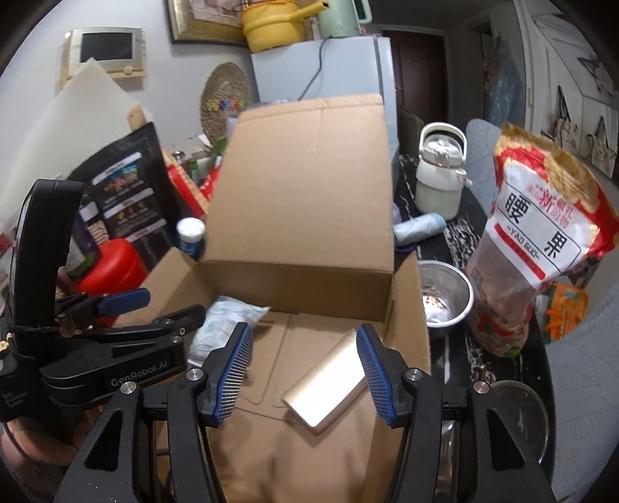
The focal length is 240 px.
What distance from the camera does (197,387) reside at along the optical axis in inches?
2.74

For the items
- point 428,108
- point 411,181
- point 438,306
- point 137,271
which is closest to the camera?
point 137,271

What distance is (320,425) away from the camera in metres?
0.171

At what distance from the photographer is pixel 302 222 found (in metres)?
0.256

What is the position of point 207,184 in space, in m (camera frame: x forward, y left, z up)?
(0.415, 0.187, 0.153)

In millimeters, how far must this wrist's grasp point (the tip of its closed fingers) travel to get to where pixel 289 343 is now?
156

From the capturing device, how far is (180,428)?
5.0 centimetres

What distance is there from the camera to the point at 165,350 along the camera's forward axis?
104 mm

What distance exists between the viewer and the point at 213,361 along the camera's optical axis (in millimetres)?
86

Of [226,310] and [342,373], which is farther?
[226,310]

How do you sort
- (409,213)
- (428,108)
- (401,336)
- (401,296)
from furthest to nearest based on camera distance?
(428,108) → (409,213) → (401,296) → (401,336)

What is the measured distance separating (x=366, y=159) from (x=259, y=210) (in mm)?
139

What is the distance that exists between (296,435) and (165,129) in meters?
0.693

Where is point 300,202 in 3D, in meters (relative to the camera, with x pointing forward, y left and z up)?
(0.261, 0.005, 0.069)

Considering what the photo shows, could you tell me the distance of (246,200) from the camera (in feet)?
0.919

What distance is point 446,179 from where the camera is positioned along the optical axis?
0.354m

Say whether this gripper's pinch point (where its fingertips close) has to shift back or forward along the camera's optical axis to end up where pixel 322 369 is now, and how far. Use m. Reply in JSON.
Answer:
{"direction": "forward", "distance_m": 0.076}

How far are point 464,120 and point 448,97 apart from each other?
0.468m

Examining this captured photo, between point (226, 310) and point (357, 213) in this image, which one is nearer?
point (357, 213)

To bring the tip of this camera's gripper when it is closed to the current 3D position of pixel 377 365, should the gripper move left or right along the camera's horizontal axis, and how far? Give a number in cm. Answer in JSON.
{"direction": "right", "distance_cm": 2.8}

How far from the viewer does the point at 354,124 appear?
0.265 meters

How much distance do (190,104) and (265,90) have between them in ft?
1.083

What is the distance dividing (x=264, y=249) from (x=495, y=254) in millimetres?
249

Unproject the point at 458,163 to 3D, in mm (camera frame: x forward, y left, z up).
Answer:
(339, -279, 182)

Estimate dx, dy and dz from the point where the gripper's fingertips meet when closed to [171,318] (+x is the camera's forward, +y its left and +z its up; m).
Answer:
(0.013, 0.093, -0.001)

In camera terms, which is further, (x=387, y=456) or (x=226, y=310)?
(x=226, y=310)

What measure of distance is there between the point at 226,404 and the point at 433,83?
3.858 metres
